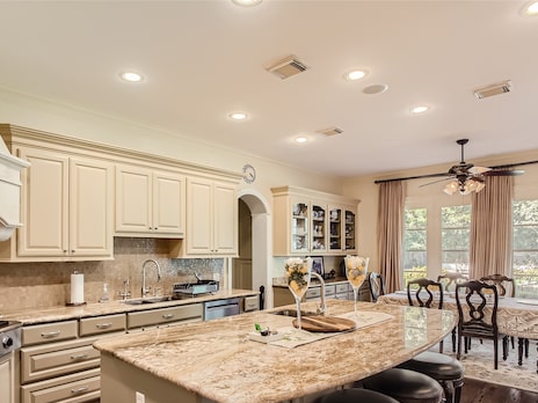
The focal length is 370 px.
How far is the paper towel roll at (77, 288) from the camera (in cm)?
360.5
